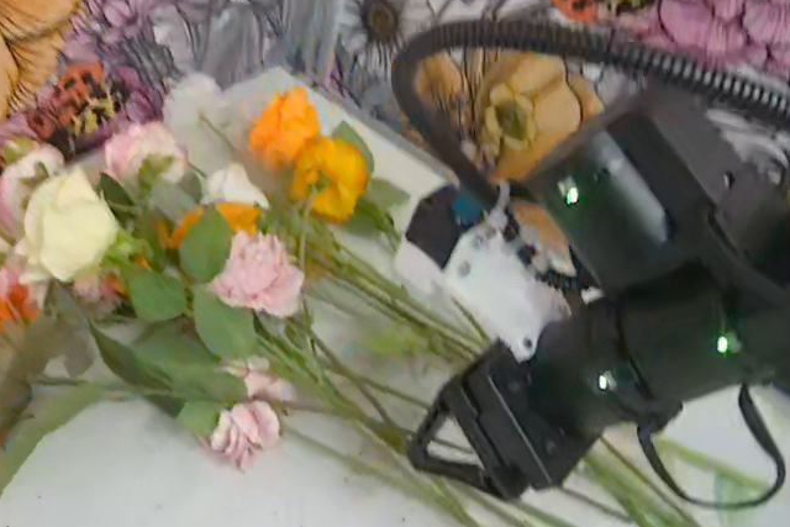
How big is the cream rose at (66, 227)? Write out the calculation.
Physical size ≈ 5.8 cm
Opposite edges: (42, 184), (89, 267)
Size in the image = √((89 − 42)² + (267 − 184)²) = 95 px
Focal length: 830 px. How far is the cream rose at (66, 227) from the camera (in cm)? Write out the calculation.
Distance from the camera = focal length × physical size / size in the image = 830 × 5.8 / 95 = 50.7 cm
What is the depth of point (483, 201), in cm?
43.9
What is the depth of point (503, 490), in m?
0.429
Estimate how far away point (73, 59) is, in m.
0.701
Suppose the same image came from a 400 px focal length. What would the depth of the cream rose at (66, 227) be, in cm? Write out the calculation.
Distance from the camera = focal length × physical size / size in the image = 400 × 5.8 / 95 = 24.4 cm
